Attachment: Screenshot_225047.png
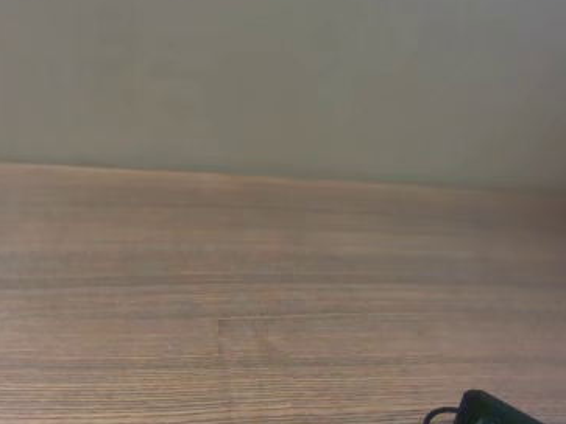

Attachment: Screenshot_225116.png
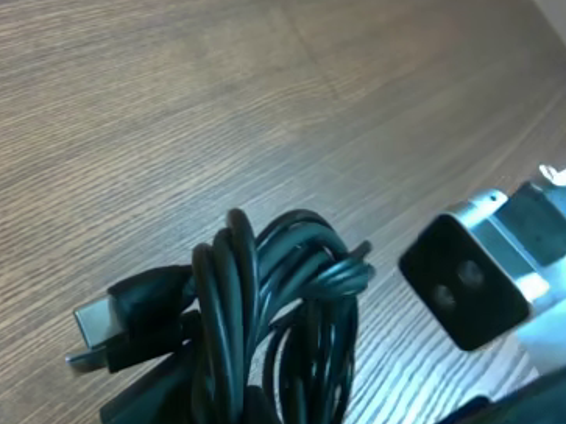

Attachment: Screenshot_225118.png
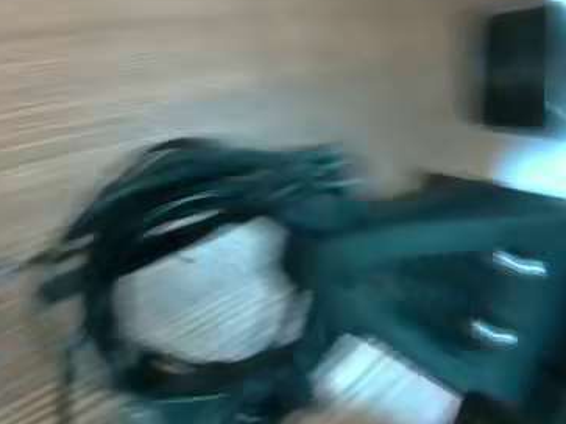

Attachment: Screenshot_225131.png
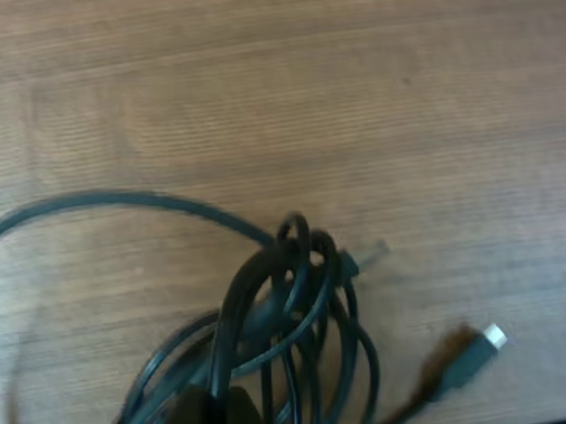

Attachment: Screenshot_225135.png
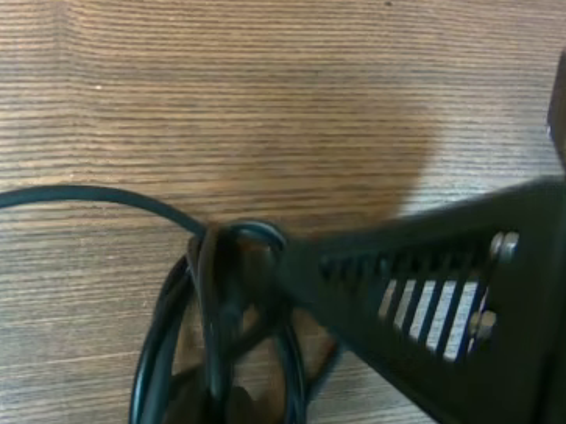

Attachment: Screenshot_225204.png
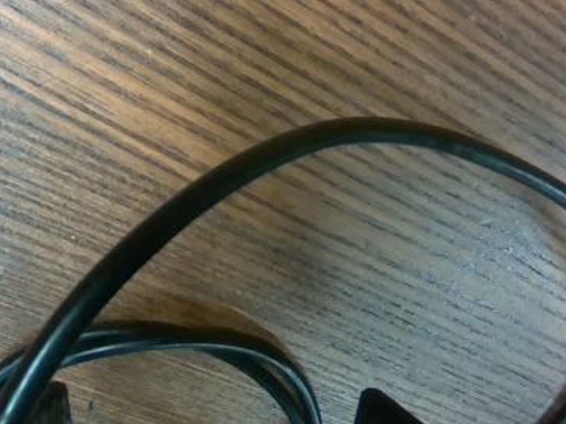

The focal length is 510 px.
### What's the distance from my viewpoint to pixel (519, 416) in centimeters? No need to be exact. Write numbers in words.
Thirteen centimetres

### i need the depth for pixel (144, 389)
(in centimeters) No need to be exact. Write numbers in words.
Eleven centimetres

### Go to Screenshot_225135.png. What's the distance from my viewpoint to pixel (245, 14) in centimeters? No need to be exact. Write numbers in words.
Nineteen centimetres

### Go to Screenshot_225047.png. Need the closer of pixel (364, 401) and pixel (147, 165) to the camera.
Pixel (364, 401)

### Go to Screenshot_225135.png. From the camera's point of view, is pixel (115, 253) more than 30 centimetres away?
No

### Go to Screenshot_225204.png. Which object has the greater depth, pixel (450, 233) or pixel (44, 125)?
Pixel (450, 233)

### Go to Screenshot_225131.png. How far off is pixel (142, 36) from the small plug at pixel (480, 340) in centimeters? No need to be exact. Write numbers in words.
Nineteen centimetres

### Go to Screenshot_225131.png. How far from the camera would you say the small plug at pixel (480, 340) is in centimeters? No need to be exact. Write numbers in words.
Twenty-two centimetres

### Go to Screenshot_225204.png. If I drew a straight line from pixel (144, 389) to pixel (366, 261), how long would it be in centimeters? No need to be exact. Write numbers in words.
Six centimetres

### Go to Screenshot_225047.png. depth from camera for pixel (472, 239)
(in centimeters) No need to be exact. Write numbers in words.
Fifty-nine centimetres

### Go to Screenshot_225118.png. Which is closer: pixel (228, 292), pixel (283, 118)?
Pixel (228, 292)

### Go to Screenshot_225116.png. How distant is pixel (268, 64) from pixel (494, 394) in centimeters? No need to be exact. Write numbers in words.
Thirty centimetres

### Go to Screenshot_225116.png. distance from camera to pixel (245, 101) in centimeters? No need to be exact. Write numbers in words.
Thirty-six centimetres

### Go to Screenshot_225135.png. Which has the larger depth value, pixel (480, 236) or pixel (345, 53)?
Pixel (345, 53)

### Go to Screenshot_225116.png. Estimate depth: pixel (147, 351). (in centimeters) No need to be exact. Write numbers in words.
Thirteen centimetres

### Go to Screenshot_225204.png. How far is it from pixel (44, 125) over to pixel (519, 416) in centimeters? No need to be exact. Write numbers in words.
Thirteen centimetres

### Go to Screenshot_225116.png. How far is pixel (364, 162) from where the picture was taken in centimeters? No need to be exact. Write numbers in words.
Forty centimetres

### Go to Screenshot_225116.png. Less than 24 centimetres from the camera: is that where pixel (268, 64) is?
No

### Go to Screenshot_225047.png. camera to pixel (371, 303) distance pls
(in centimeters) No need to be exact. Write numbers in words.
Forty-four centimetres

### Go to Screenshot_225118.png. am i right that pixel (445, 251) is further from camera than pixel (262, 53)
No

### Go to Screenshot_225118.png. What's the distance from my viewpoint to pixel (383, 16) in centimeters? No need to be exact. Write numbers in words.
Fifty-two centimetres

